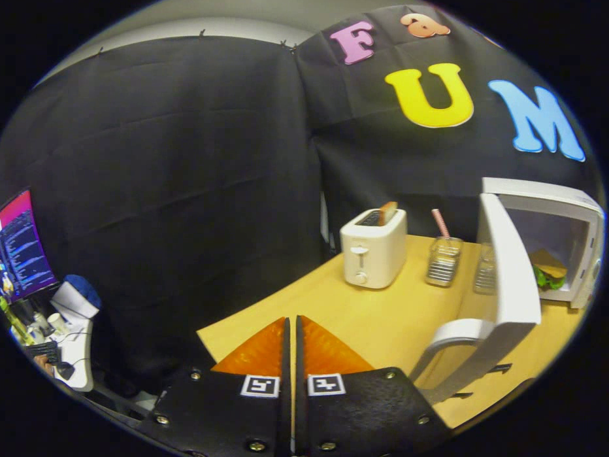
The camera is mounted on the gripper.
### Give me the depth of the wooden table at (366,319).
Somewhere near 389 millimeters.

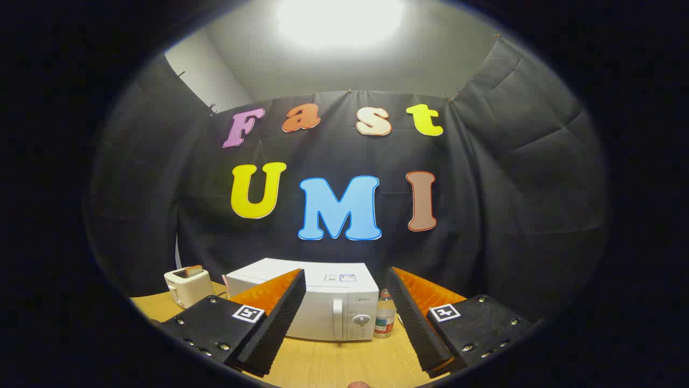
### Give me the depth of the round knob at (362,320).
Somewhere near 333 millimeters.

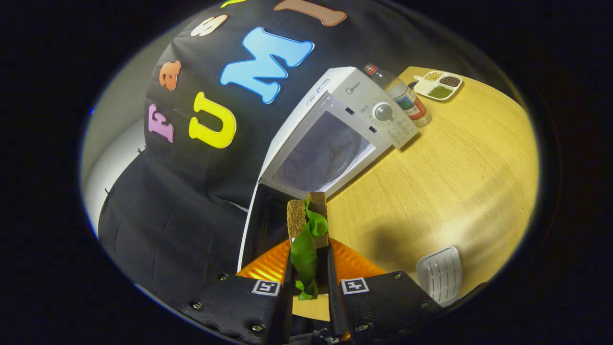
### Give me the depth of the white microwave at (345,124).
Somewhere near 345 millimeters.

